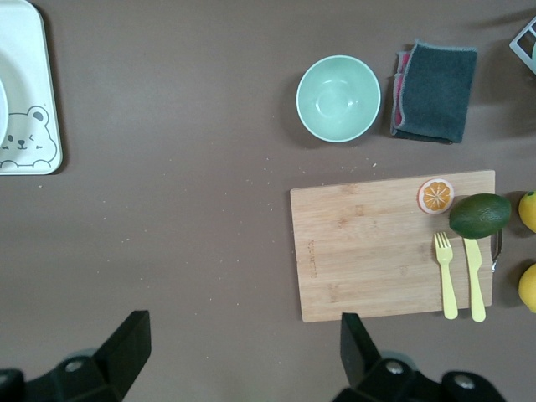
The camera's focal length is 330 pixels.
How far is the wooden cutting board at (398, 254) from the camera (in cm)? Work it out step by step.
Actual size ≈ 23.7 cm
Edges: (392, 179), (404, 313)
Apparent size = √((404 − 392)² + (313 − 179)²) = 135 px
Depth = focal length × actual size / apparent size = 330 × 23.7 / 135 = 57.9 cm
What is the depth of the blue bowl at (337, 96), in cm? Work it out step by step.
Actual size ≈ 12.0 cm
Edges: (338, 55), (338, 141)
Apparent size = 141 − 55 = 86 px
Depth = focal length × actual size / apparent size = 330 × 12.0 / 86 = 46.0 cm
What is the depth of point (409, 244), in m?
0.539
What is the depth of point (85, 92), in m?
0.525
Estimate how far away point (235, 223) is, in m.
0.557
